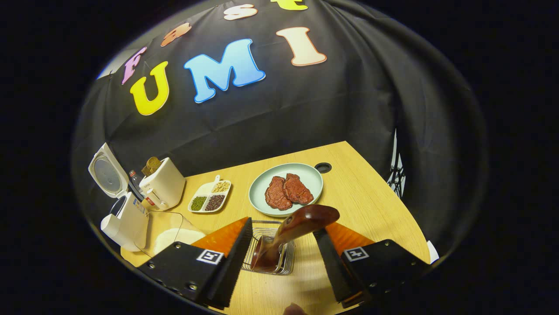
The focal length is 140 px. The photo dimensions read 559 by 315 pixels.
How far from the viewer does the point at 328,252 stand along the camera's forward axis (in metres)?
0.080

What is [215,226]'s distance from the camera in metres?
0.320

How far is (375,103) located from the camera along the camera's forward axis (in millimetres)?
452

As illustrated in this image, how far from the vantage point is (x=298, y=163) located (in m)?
0.420

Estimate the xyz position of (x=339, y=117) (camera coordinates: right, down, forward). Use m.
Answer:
(0.261, -0.218, 0.560)

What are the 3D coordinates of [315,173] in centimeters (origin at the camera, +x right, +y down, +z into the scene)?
(9.5, 3.9, 37.1)

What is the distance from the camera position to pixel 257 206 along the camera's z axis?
0.338 meters

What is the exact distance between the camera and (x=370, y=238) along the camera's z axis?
0.620ft

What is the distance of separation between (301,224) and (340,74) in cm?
64.6

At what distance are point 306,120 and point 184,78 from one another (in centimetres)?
65.8

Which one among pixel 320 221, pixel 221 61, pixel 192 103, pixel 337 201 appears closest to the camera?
pixel 320 221

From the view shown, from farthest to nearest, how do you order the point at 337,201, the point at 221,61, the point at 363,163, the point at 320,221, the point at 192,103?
the point at 192,103, the point at 221,61, the point at 363,163, the point at 337,201, the point at 320,221

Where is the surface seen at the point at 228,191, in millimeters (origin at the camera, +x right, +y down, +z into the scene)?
(-171, 115, 431)

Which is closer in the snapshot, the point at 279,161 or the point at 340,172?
the point at 340,172

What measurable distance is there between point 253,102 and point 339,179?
0.481 metres

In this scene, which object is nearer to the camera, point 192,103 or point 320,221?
point 320,221

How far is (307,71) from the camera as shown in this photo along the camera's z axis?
0.473m

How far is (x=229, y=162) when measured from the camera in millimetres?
689

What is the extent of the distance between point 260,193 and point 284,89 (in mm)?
471

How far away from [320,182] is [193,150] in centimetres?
65.0

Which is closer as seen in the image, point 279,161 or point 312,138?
point 279,161

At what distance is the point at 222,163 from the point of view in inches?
27.25

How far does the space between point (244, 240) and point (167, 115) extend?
2.569 feet
